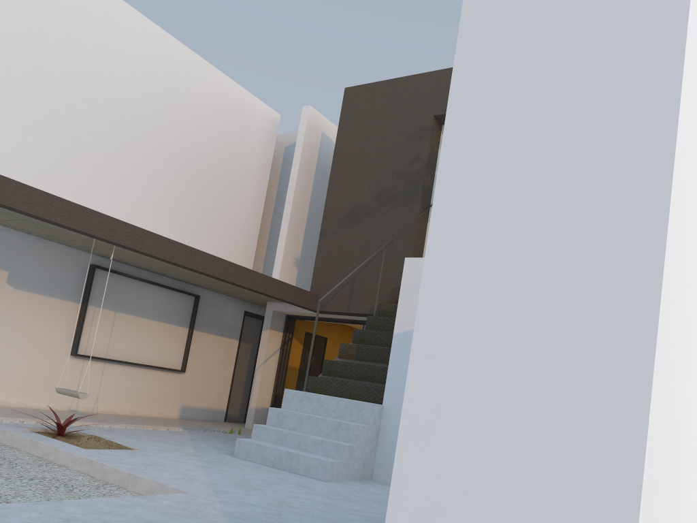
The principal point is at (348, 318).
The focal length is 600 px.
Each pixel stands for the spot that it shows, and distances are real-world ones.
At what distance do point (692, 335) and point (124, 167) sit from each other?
28.0 feet

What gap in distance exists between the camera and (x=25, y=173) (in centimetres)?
757

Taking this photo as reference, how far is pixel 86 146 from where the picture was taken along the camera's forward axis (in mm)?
8219

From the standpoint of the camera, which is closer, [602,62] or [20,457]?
[602,62]

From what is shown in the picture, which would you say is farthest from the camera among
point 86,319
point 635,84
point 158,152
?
point 158,152

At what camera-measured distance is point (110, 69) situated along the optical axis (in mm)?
8435

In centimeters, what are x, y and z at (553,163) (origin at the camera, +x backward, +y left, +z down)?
(-123, -42, -32)

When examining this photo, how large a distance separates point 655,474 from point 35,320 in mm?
8099

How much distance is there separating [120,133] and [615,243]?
876 centimetres

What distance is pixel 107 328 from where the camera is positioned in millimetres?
8626

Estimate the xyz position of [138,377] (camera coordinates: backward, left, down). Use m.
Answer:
(-9.14, 3.19, 0.90)

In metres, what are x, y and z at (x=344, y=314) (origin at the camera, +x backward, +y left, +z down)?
(-9.38, 0.07, -0.05)

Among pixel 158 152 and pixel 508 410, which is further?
pixel 158 152

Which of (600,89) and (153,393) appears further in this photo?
(153,393)

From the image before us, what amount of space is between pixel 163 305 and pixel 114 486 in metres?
5.52

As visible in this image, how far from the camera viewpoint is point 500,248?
1.26 metres

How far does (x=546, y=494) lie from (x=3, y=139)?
26.6ft

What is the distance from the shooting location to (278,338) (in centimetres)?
1046

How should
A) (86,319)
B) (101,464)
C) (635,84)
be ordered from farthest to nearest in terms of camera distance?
(86,319)
(101,464)
(635,84)

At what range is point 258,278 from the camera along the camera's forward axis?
8327 mm

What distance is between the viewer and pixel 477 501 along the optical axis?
1187 mm

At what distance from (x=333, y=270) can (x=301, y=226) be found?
5.94 feet

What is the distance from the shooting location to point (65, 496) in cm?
372
